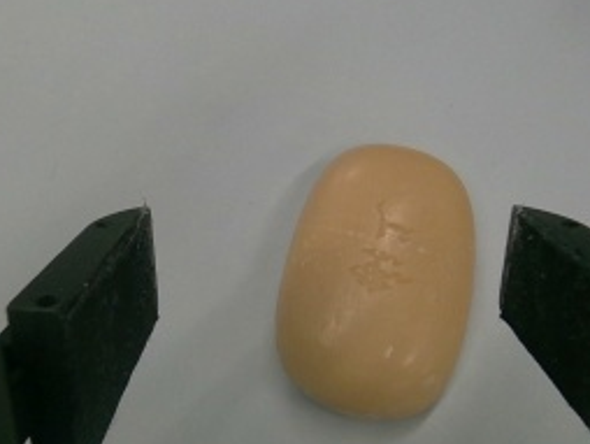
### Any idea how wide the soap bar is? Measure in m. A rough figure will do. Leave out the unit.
0.05

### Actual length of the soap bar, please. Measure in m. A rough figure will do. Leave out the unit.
0.09

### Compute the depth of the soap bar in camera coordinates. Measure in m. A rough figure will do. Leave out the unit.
0.15

